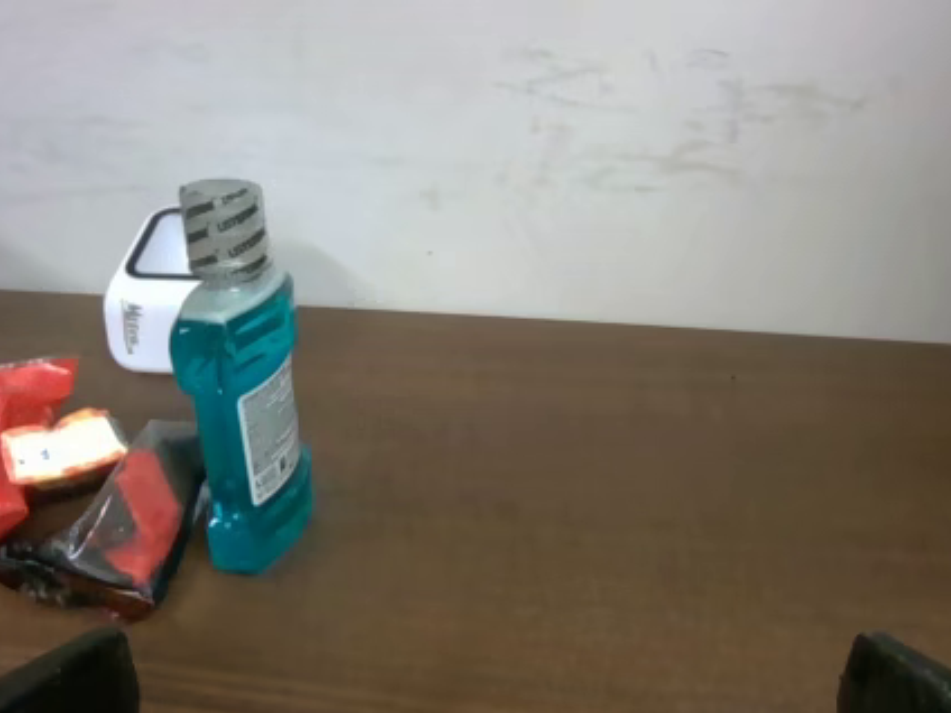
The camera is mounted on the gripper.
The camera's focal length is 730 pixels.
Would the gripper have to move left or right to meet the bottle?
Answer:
left
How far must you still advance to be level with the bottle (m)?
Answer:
0.200 metres
